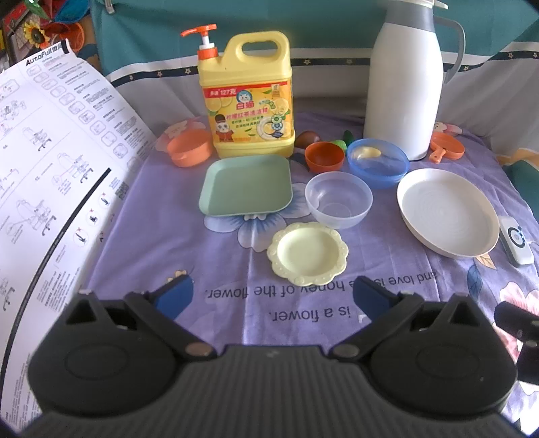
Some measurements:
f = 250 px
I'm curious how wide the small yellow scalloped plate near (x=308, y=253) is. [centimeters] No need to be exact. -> I'd say 10 centimeters.
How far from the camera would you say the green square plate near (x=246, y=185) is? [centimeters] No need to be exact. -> Estimated at 41 centimeters.
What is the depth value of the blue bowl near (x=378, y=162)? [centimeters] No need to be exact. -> The blue bowl near (x=378, y=162) sits about 42 centimeters away.
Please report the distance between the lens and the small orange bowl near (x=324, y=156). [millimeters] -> About 417 millimeters.
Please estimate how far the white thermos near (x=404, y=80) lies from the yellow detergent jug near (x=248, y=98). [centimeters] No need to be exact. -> Estimated: 27 centimeters.
